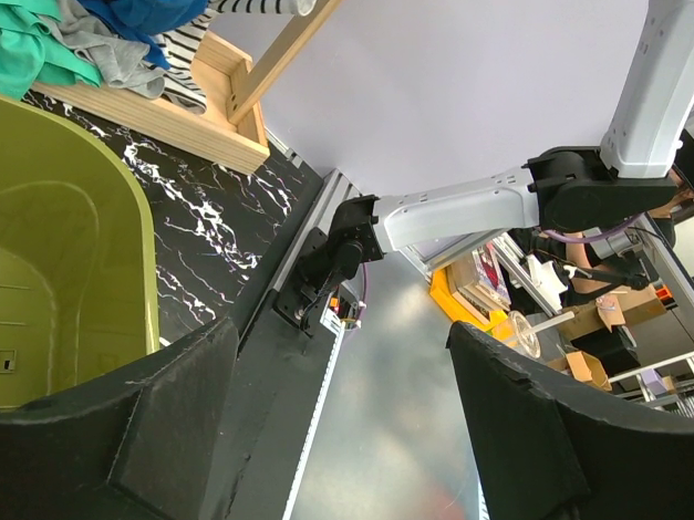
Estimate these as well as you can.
Prompt: between pixel 651,394 and pixel 16,377 which is further from camera
(a) pixel 16,377
(b) pixel 651,394
Response: (b) pixel 651,394

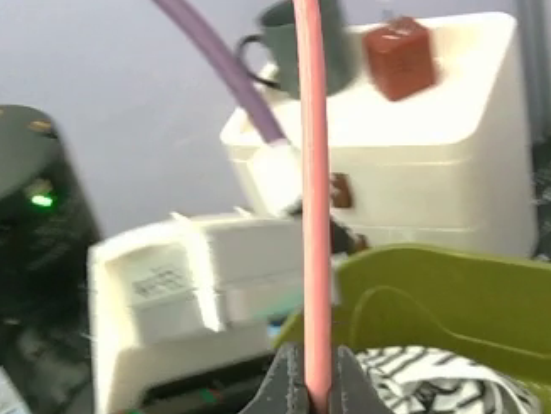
Prompt: between pixel 98,98 and pixel 550,83 which is further from camera
(a) pixel 550,83
(b) pixel 98,98
Response: (a) pixel 550,83

